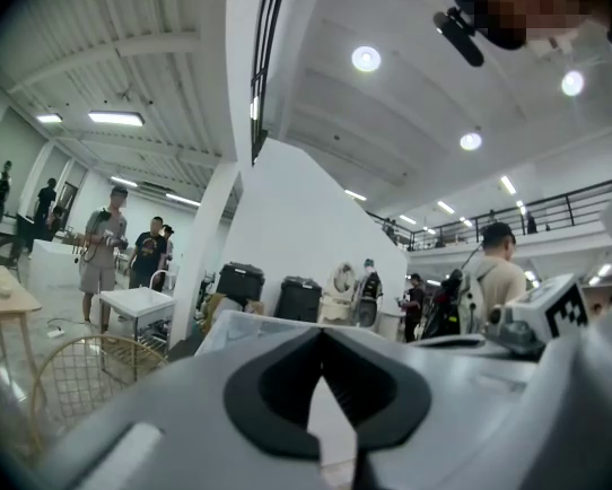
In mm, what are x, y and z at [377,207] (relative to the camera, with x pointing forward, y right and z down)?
(8731, 3919, -2094)

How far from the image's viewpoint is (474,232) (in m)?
4.303

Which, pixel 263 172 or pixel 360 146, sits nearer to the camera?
pixel 263 172

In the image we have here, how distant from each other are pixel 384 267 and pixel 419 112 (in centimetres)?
462.4

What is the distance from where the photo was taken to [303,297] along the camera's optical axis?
87.28 inches

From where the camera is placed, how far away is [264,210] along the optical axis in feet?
9.951

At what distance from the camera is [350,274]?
337.1cm

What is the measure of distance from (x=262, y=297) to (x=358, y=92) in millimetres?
5708

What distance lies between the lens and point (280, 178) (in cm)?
320.9

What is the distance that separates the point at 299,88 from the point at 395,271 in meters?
5.778

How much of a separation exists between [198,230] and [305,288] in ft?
5.032

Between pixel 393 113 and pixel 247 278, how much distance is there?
5.806 meters

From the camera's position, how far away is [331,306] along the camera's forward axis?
110.56 inches

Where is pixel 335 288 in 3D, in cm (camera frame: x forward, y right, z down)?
(321.3, 57.7, 85.0)

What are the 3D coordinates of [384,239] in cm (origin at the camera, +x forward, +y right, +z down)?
(376.5, 184.9, -12.1)

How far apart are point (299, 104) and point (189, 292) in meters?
5.854

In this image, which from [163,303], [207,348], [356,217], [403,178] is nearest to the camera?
[207,348]

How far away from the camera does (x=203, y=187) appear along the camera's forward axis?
386.9 cm

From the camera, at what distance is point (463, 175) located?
4.699m

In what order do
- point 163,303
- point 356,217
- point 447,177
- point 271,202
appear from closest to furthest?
point 163,303 < point 271,202 < point 356,217 < point 447,177

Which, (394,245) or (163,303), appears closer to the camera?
(163,303)

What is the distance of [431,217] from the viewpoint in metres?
7.932

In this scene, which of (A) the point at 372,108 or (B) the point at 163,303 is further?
(A) the point at 372,108
